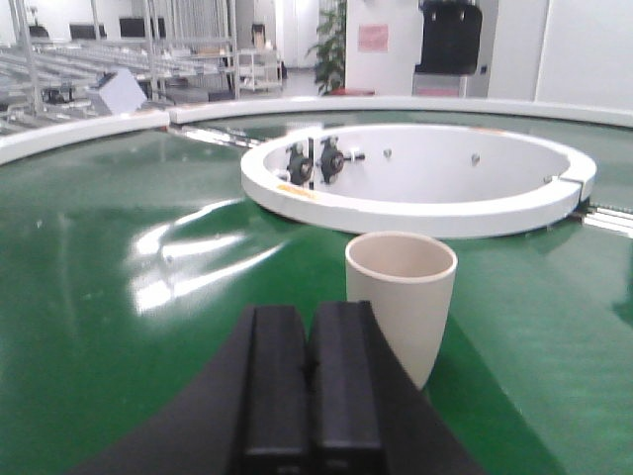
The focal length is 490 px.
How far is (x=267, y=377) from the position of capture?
0.312ft

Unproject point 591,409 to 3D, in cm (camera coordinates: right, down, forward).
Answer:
(19.7, 13.5, 34.2)

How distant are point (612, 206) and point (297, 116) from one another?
94.0 cm

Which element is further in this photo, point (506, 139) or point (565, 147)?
point (506, 139)

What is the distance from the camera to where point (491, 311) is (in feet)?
1.506

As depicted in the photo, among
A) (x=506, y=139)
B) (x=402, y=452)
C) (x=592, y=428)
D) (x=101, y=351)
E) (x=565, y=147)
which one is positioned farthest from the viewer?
(x=506, y=139)

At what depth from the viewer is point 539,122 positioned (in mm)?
1371

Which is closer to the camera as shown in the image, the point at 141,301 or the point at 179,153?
the point at 141,301

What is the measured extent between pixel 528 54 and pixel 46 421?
356.6 cm

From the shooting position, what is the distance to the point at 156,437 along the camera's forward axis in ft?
0.242

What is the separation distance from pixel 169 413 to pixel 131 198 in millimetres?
734

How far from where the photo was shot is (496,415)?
338 mm

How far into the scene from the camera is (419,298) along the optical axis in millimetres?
313

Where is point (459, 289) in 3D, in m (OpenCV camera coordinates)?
(0.154, 0.075, 0.496)

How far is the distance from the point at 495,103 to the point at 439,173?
555 mm

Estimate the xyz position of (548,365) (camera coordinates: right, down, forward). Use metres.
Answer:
(0.188, 0.117, 0.386)

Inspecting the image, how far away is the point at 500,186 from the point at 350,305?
0.999m

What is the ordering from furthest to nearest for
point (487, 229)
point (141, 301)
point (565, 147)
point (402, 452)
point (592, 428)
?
point (565, 147)
point (487, 229)
point (141, 301)
point (592, 428)
point (402, 452)

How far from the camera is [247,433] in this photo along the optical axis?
81 millimetres

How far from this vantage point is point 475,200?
1.089 metres

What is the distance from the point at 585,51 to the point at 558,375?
334.3 centimetres

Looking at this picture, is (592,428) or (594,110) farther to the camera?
(594,110)

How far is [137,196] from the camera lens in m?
0.778
